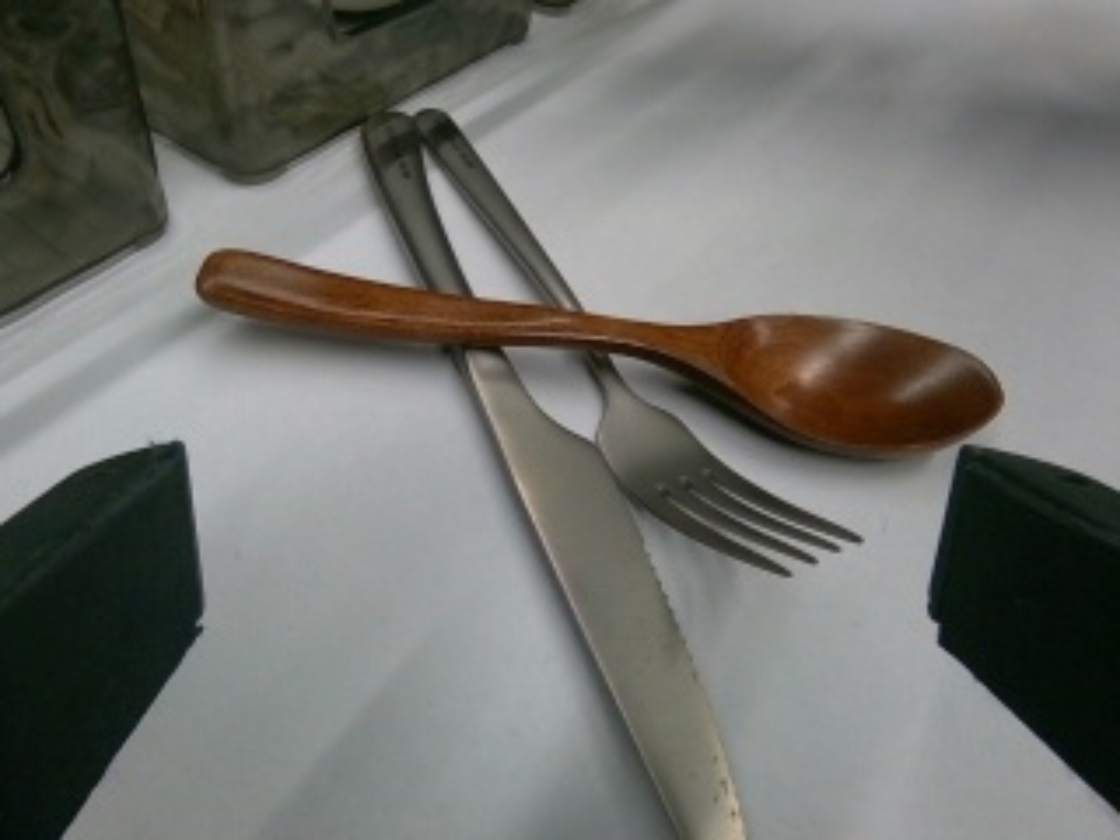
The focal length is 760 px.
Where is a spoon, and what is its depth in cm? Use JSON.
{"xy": [855, 386], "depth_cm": 17.4}
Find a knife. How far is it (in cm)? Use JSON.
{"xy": [575, 505], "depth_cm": 15.5}
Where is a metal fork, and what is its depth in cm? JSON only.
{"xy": [694, 495], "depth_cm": 16.0}
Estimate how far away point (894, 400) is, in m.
0.173
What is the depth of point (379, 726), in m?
0.128
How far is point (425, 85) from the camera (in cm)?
25.9
